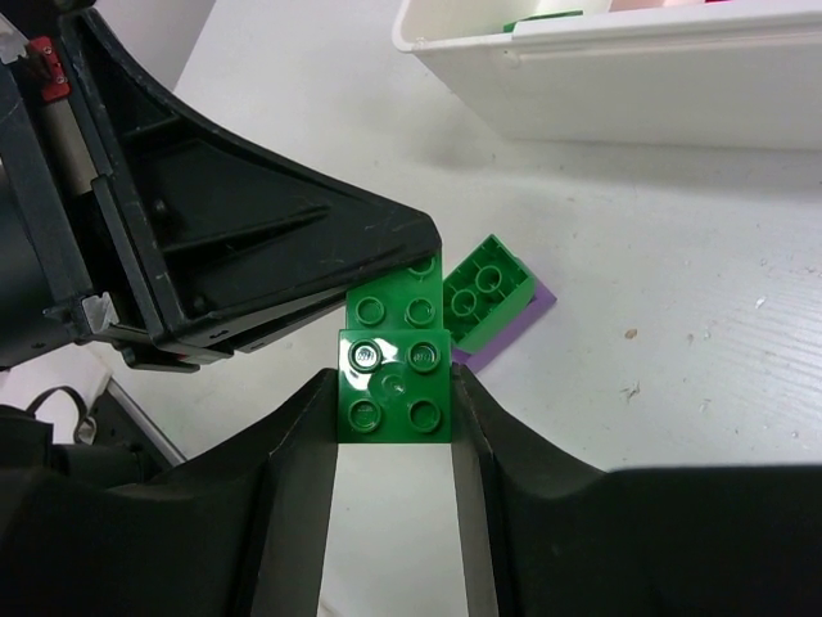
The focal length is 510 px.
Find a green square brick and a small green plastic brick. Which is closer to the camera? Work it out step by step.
Green square brick: at (403, 301), depth ≈ 15.8 cm
Small green plastic brick: at (489, 288), depth ≈ 24.3 cm
Compare the depths: 15.8 < 24.3
Answer: green square brick
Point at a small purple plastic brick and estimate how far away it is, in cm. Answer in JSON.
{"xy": [543, 298], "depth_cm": 25.0}
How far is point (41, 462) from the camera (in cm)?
32.0
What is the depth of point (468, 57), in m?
0.219
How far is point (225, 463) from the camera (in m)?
0.080
